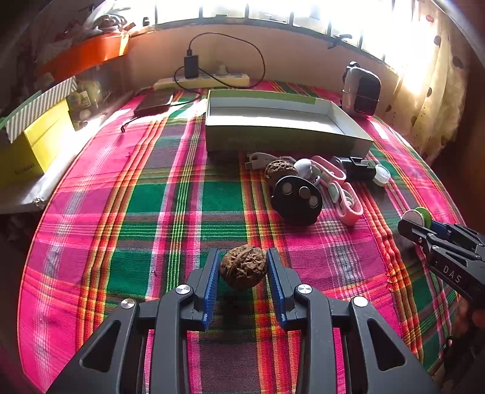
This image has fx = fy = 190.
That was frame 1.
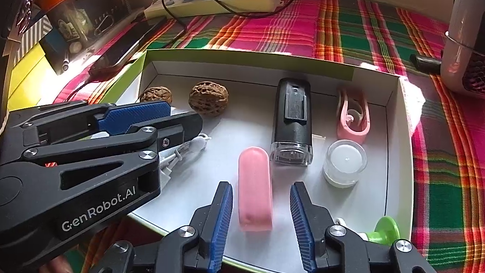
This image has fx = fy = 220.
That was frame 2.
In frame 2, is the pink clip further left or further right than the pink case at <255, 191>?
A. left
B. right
B.
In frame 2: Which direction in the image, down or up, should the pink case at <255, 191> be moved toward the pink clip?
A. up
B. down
A.
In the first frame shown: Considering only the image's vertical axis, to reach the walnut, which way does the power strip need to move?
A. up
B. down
B.
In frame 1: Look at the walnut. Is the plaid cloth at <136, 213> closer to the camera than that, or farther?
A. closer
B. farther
B.
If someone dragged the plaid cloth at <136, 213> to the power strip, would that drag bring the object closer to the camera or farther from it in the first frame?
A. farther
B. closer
A.
